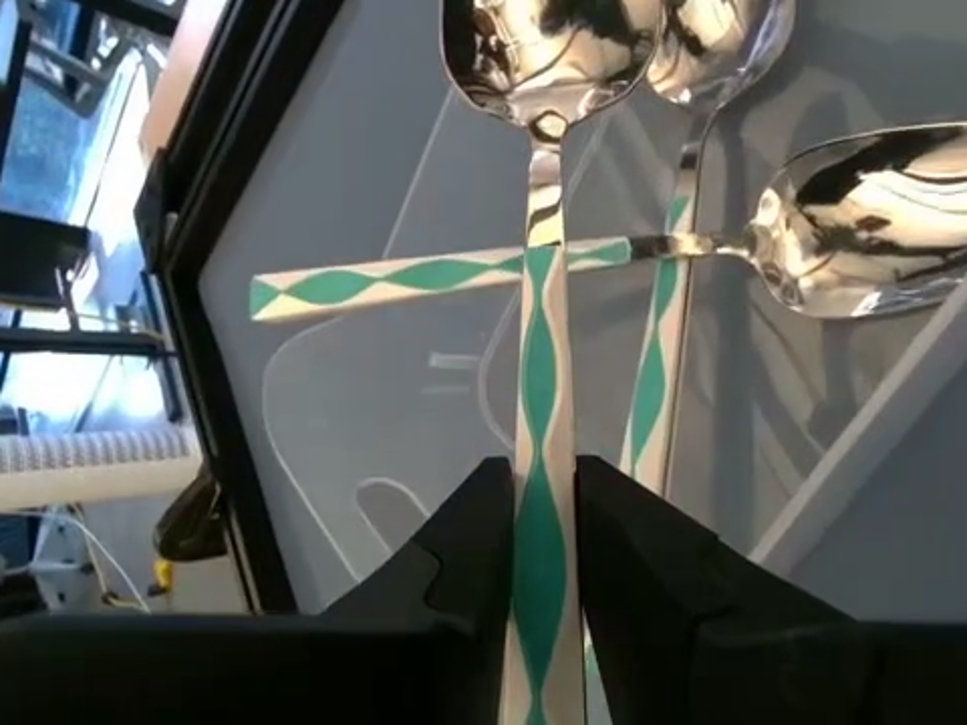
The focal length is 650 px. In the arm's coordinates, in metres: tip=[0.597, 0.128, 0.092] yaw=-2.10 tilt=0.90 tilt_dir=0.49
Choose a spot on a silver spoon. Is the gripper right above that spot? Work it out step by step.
Silver spoon: at (546, 81)
Going straight down, the gripper lands at: (761, 460)
Error right in the picture ~ -0.002 m
Error up in the picture ~ 0.073 m
Picture right, in the arm's axes = (cos(yaw), sin(yaw)) = (cos(-2.10), sin(-2.10)) = (-0.505, -0.863)
Picture up, in the arm's axes = (-sin(yaw), cos(yaw)) = (0.863, -0.505)
Move = error right * picture right + error up * picture up = -0.002 * (-0.505, -0.863) + 0.073 * (0.863, -0.505) = (0.064, -0.035) m
New position = tip + move = (0.597, 0.128) + (0.064, -0.035) = (0.661, 0.093) m
Length of the move = sqrt(0.064**2 + (-0.035)**2) = 0.073 m
Lined up (within 0.02 m)? 0.073 >= 0.02, so no
